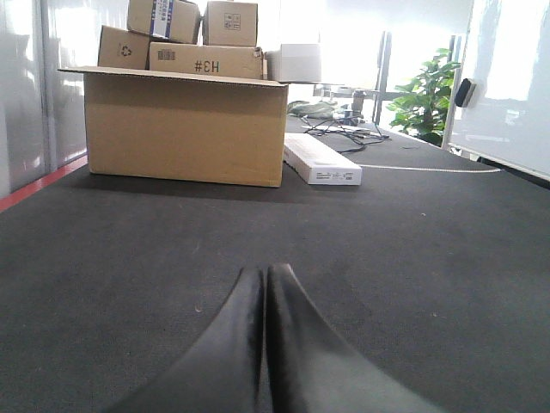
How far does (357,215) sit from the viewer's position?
2.763ft

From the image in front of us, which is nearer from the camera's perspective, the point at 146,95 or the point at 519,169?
the point at 146,95

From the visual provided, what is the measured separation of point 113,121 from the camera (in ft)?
3.100

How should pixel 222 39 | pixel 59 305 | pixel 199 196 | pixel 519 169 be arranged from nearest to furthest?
pixel 59 305
pixel 199 196
pixel 222 39
pixel 519 169

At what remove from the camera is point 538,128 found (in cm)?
128.0

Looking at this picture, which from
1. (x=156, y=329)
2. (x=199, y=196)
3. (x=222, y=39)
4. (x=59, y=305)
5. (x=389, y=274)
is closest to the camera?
(x=156, y=329)

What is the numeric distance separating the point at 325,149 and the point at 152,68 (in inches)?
22.31

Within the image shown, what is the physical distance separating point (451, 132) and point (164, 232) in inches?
59.16

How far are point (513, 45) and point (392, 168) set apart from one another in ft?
1.974

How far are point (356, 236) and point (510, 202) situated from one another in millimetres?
524

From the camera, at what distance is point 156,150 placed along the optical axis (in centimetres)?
96.6

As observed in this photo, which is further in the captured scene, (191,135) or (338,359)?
(191,135)

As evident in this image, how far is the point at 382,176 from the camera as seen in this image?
3.916ft

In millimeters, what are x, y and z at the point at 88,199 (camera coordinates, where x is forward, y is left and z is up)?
(819, 337, -24)

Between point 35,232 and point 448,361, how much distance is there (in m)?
0.583

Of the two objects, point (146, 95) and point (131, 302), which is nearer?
point (131, 302)

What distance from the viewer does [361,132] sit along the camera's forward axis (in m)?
2.122

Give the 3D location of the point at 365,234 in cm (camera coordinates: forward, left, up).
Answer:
(74.1, -17.7, -8.3)

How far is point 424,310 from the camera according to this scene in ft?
1.668

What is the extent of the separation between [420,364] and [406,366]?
0.050 ft

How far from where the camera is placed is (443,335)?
1.509 ft

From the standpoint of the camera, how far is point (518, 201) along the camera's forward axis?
1037mm

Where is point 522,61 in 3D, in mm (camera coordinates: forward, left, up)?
(1369, -827, 401)
